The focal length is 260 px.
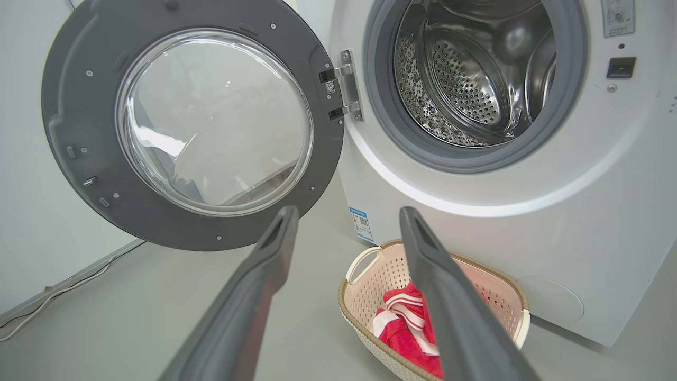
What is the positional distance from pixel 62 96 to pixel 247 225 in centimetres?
29.9

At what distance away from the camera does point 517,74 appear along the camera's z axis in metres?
0.60

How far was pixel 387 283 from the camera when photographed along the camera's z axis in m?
0.57

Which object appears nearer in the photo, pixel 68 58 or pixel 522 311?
pixel 68 58

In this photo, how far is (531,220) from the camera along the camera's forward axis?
1.265 feet

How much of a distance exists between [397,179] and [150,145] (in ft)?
1.42

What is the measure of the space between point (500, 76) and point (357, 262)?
22.35 inches

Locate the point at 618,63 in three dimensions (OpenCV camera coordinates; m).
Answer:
(0.294, -0.148, 0.253)

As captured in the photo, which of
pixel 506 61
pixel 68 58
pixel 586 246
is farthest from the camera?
pixel 506 61

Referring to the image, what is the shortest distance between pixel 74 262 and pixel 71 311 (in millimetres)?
178

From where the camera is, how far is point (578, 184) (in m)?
0.33

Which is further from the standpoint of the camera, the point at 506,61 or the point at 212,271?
the point at 212,271

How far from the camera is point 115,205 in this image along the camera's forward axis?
0.37 metres

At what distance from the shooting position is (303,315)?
0.64m

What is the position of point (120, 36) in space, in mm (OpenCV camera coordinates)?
(-272, -213, 319)

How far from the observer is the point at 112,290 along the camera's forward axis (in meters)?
0.86

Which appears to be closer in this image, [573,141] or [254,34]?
[573,141]

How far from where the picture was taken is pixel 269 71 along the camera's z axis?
38.4cm

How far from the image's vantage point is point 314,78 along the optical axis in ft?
1.50

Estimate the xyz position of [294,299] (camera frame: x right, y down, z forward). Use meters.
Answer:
(-0.110, 0.244, 0.683)

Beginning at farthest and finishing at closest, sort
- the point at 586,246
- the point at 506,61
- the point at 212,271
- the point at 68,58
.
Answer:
the point at 212,271
the point at 506,61
the point at 586,246
the point at 68,58

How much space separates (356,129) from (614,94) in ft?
1.30
